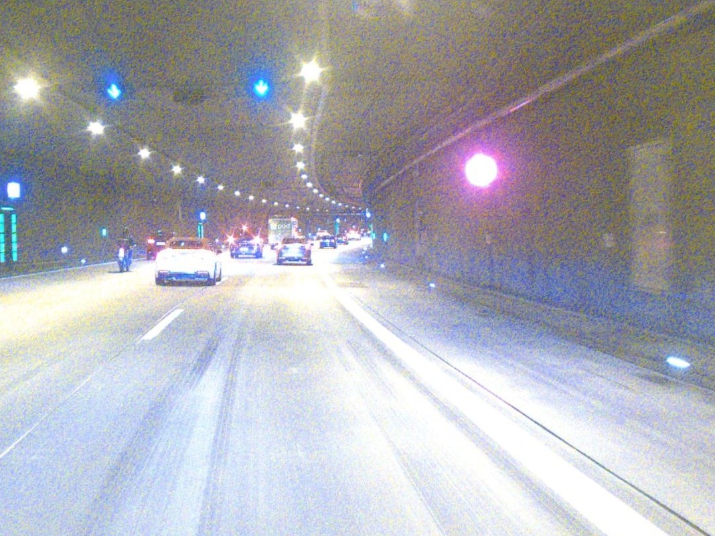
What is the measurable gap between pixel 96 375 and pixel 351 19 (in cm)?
1207

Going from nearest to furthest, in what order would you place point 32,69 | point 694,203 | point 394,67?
point 694,203
point 32,69
point 394,67

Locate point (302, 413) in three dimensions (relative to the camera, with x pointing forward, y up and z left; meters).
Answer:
(9.35, -1.19, 0.47)

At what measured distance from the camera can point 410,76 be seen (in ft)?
87.0

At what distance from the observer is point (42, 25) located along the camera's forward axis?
21.2 meters

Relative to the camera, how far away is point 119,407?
30.7ft

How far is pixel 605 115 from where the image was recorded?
1806 cm

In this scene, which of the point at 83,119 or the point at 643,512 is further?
the point at 83,119

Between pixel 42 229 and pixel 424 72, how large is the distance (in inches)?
1021

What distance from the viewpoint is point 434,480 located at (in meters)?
6.90

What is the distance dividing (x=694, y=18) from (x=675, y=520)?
28.5ft

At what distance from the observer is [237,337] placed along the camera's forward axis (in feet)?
52.2

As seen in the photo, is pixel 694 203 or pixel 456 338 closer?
pixel 694 203

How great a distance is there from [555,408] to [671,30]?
21.2 feet

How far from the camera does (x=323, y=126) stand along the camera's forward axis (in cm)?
3831

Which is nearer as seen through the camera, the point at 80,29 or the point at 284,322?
the point at 284,322

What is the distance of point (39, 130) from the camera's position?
3640 centimetres

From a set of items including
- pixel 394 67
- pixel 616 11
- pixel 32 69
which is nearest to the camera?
pixel 616 11

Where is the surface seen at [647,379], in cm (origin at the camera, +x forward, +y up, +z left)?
(1222, -117, -317)

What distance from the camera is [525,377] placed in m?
12.3

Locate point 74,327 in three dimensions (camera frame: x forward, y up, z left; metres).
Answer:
(16.96, -0.91, 4.50)

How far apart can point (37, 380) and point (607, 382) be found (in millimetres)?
6041

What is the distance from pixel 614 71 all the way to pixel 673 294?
390 centimetres
